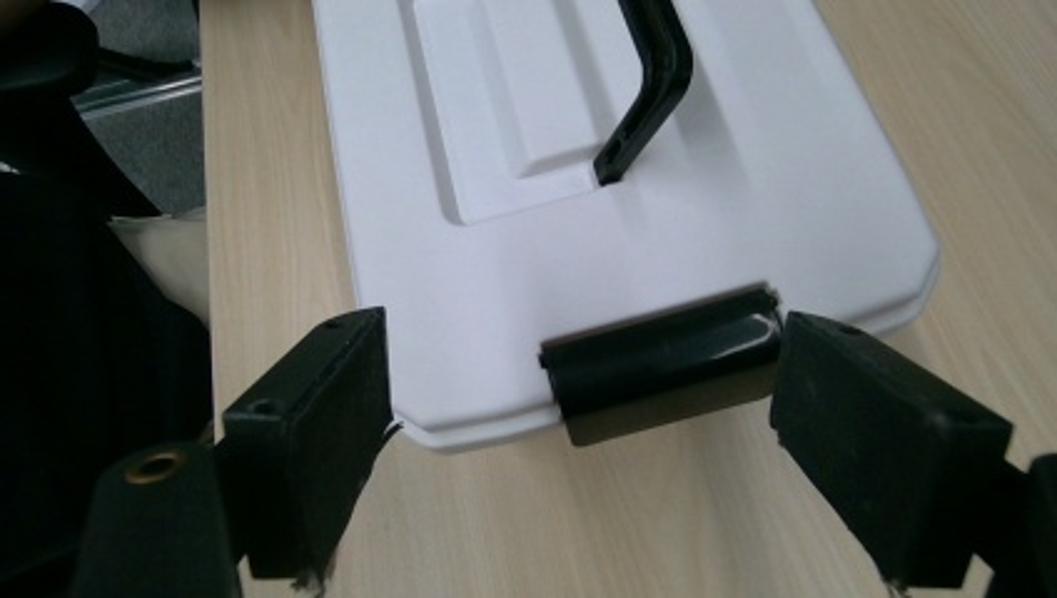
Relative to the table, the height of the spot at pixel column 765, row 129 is 14.7 cm.
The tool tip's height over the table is 19.3 cm.
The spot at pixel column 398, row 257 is 14.6 cm above the table.
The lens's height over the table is 30.2 cm.
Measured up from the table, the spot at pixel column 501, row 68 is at 14.4 cm.
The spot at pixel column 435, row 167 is 14.5 cm above the table.
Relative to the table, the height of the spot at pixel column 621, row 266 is 14.6 cm.
